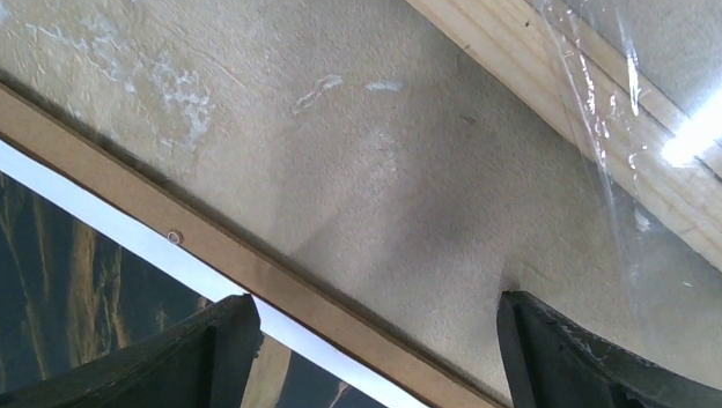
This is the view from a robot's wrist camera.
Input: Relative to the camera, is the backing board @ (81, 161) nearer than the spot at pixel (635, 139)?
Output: no
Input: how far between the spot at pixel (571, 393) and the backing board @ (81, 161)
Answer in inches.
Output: 6.0 inches
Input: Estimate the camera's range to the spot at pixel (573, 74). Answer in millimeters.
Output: 116 millimeters
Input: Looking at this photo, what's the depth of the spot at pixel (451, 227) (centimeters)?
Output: 14.1 centimeters
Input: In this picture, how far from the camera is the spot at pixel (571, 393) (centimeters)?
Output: 9.3 centimeters
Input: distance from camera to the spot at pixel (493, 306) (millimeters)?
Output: 149 millimeters
